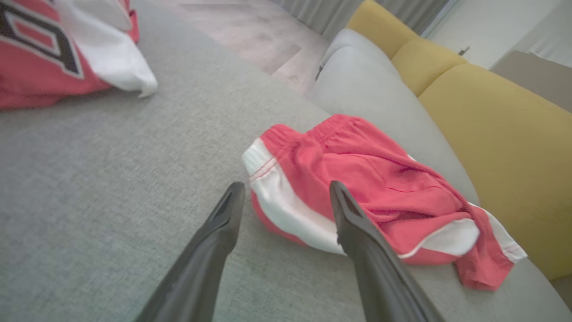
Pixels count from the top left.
Q1. Work out which of point (266, 43) and point (79, 55) is closer to the camera.
A1. Point (79, 55).

Q2. Point (82, 53) is how far from the camera?
A2. Approximately 5.3 in.

Q3. Is point (297, 170) less than 2.3 in away from where the picture was taken?
A3. No.

Q4. How far is point (352, 165) from where the picture was taken?
A4. Approximately 7.5 in.

